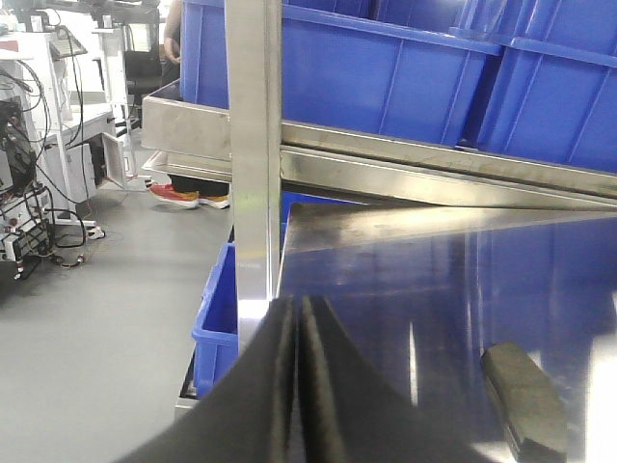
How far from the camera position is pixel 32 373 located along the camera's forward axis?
149.8 cm

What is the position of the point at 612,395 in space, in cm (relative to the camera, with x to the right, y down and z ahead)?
(21.7, 12.7, 32.8)

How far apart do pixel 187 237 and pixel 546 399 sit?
84.41 inches

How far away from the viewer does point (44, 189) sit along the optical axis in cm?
202.6

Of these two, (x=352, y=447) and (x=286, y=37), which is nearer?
(x=352, y=447)

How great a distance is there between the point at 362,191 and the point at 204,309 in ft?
1.404

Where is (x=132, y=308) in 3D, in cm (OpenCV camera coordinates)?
(-61.8, 36.1, 179.6)

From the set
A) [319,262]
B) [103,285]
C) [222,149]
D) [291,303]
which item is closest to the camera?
[291,303]

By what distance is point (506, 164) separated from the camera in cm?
67.6

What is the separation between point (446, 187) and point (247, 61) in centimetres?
31.1

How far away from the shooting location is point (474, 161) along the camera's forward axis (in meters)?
0.674

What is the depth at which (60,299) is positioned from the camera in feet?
6.071

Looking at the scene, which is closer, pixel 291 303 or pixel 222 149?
pixel 291 303

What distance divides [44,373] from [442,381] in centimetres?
150.9

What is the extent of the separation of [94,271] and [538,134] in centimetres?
183.2

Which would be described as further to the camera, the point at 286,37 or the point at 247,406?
the point at 286,37

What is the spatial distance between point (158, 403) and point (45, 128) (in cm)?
132.9

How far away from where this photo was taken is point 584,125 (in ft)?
2.286

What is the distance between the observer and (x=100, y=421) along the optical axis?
1.327 m

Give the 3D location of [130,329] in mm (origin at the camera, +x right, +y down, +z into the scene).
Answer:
(-584, 412, 1680)

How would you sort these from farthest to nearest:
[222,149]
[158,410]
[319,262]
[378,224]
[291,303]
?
[158,410] > [222,149] > [378,224] > [319,262] > [291,303]

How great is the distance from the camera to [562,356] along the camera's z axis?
366mm

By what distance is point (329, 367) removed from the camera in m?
0.085
